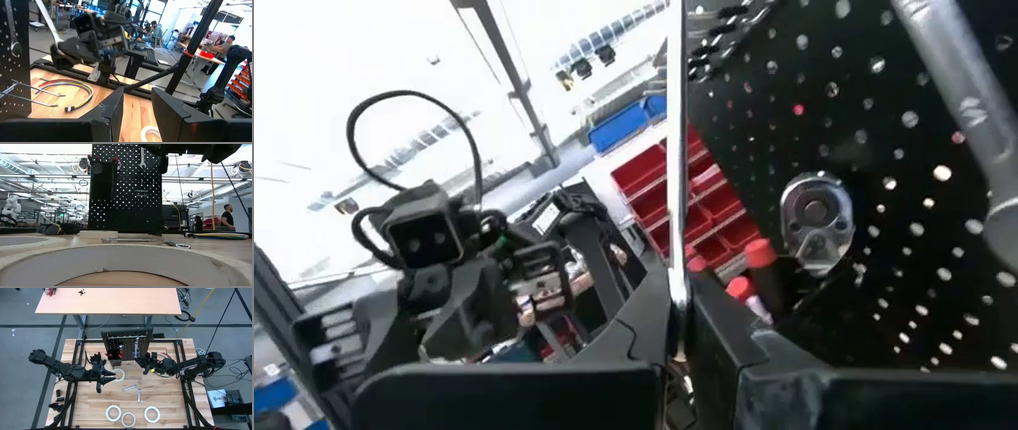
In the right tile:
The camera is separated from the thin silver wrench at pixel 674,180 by 4 inches.
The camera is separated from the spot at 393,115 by 125 inches.
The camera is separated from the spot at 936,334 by 8 inches.
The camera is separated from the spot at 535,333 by 93 inches.
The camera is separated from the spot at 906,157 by 7 inches.
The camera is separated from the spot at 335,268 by 149 inches.
